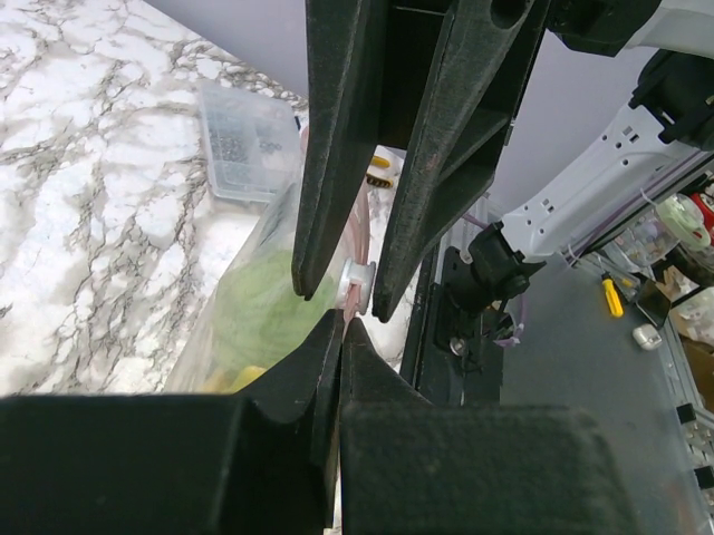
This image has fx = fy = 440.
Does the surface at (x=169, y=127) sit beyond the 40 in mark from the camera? No
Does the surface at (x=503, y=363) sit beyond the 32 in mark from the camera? No
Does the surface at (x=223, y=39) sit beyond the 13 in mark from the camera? Yes
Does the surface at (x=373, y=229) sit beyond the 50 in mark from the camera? No
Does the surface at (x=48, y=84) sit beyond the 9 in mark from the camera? Yes
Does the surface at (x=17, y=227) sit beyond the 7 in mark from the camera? Yes
